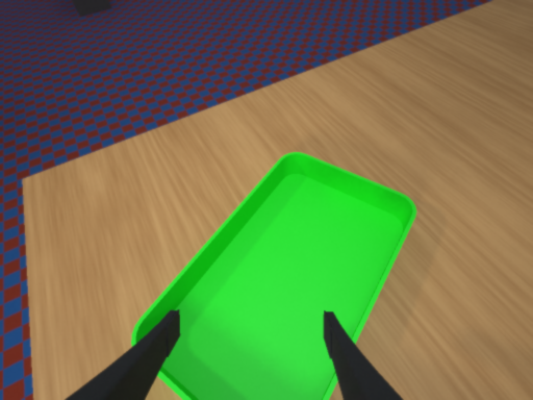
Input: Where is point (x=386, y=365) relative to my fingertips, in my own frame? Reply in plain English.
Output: I'd say 8.9 centimeters to the right, 5.9 centimeters down and 5.8 centimeters forward.
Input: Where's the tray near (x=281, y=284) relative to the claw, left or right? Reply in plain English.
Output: Pretty sure it's right.
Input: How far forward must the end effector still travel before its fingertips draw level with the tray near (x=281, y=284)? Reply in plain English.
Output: Roughly 9.7 centimeters ahead of the tips.
